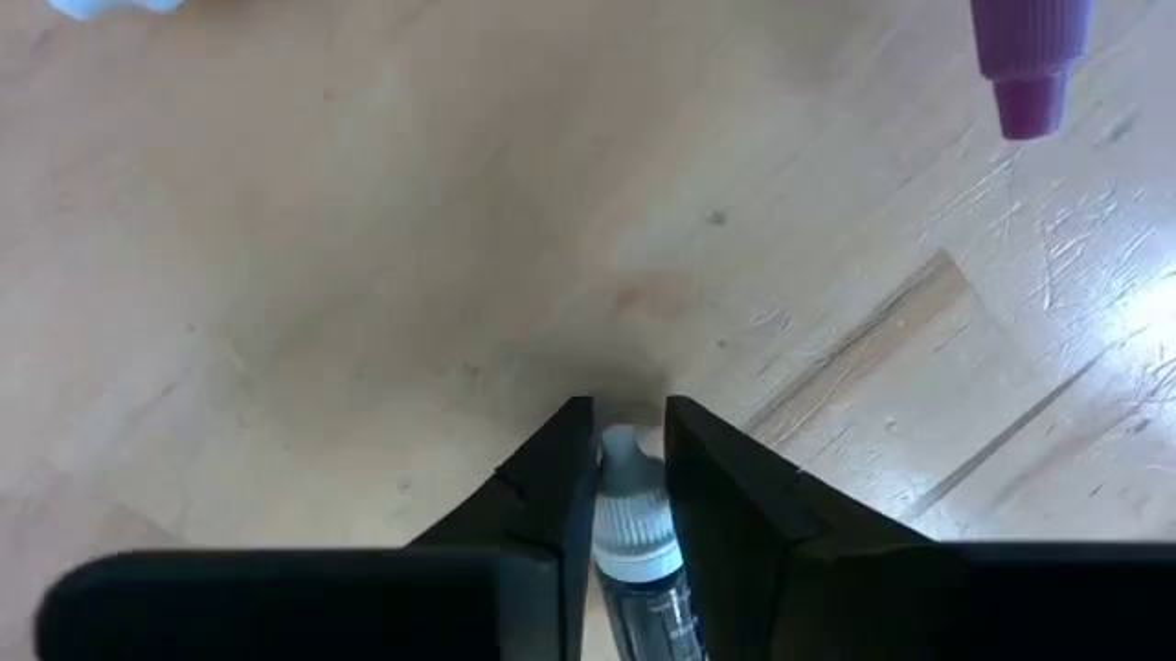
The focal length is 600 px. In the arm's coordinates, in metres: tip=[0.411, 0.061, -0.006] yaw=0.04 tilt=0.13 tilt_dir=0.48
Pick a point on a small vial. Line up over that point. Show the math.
Small vial: pixel (634, 540)
Spot straight below the gripper: (642, 429)
Error right in the image ≈ -0.004 m
Error up in the image ≈ -0.015 m
Image right, in the arm's axes = (cos(yaw), sin(yaw)) = (cos(0.04), sin(0.04)) = (0.999, 0.040)
Image up, in the arm's axes = (-sin(yaw), cos(yaw)) = (-0.040, 0.999)
Move = error right × image right + error up × image up = -0.004 × (0.999, 0.040) + (-0.015) × (-0.040, 0.999) = (-0.003, -0.015) m
New position = tip + move = (0.411, 0.061) + (-0.003, -0.015) = (0.408, 0.046) m
Length of the move = √((-0.003)² + (-0.015)²) = 0.015 m
Lined up to begin with (within 0.02 m)? 0.015 < 0.02, so yes
